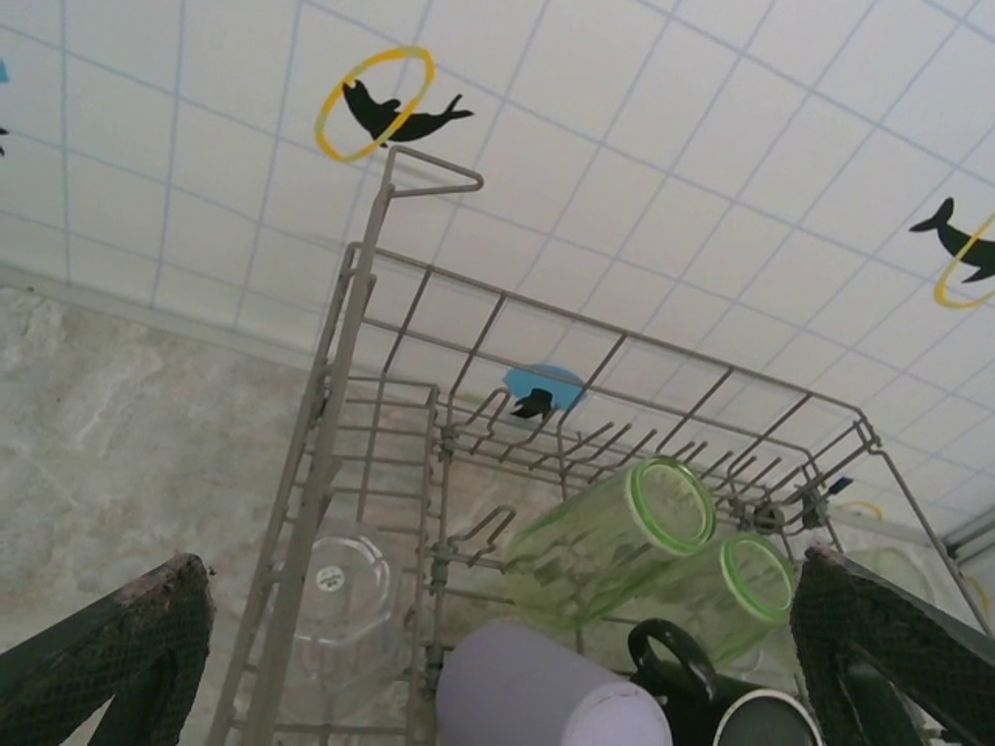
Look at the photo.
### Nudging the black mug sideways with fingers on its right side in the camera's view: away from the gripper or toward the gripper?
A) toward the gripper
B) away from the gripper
A

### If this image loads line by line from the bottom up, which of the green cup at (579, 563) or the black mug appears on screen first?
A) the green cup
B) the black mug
B

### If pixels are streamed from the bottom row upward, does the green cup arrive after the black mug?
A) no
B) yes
B

